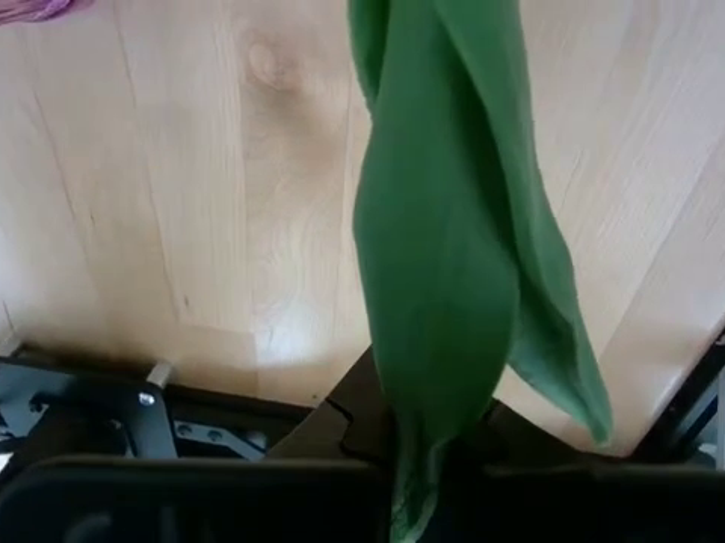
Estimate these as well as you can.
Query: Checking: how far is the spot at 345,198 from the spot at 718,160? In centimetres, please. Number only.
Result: 14.9
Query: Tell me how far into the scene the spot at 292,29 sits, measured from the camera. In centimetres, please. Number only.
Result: 18.3
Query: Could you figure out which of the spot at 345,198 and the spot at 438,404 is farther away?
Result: spot at 345,198
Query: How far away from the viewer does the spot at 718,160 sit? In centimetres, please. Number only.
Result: 19.7
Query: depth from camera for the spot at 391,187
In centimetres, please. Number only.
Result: 7.1
